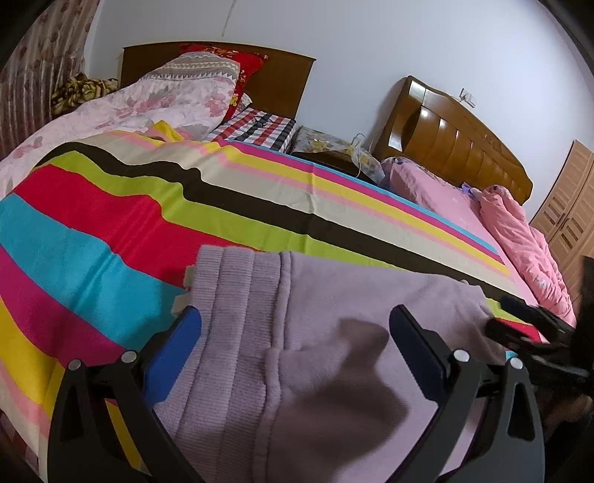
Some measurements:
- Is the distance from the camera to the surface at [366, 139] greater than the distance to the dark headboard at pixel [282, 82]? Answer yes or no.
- yes
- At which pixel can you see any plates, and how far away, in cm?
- No plates in view, so I can't say.
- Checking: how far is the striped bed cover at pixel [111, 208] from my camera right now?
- The camera sees the striped bed cover at pixel [111, 208] at a depth of 16.8 centimetres.
